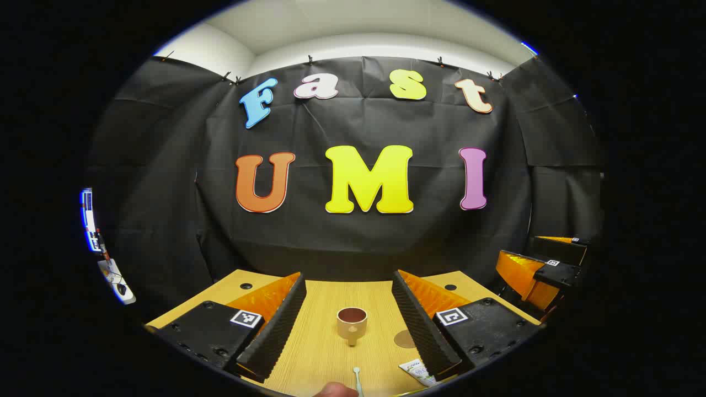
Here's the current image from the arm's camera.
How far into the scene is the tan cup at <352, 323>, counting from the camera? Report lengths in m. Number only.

0.295

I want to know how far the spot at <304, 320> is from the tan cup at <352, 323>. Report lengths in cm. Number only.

18.9

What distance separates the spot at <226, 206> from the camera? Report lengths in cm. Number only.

64.2

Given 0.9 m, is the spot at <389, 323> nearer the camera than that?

yes

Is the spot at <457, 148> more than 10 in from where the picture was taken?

yes

